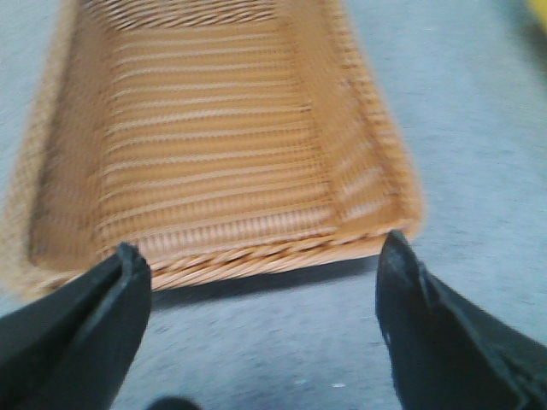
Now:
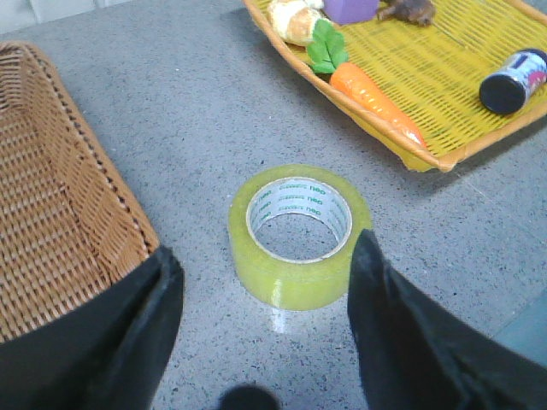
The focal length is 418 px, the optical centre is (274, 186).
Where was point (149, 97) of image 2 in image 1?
[395, 48]
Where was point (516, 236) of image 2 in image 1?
out of view
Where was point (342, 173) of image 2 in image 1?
out of view
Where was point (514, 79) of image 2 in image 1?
out of view
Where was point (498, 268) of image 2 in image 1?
out of view
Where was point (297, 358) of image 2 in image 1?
hidden
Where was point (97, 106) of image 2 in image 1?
hidden
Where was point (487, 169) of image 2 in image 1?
out of view
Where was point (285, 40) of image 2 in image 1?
out of view
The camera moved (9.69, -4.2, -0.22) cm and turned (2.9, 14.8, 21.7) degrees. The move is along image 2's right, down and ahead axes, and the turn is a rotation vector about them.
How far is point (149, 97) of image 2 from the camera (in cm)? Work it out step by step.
In image 1: (395, 48)
Lens distortion: small
With the camera's turn undone = (395, 48) rotated by (-2.9, -14.8, -21.7) degrees = (233, 60)
Disparity in x = 233 - 149 = 84 px
Pixels from centre = 233 - 274 = -41 px
Depth = (focal length · move right - pixels from centre · move ahead) / disparity = (418 · 9.69 - (-41) · (-0.22)) / 84 = (4050.42 - 9.02) / 84 = 4041.4 / 84 = 48.1 cm
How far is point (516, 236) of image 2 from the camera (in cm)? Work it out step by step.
In image 1: out of view, so can't triangulate
Depth by eye ≈ 37.0 cm
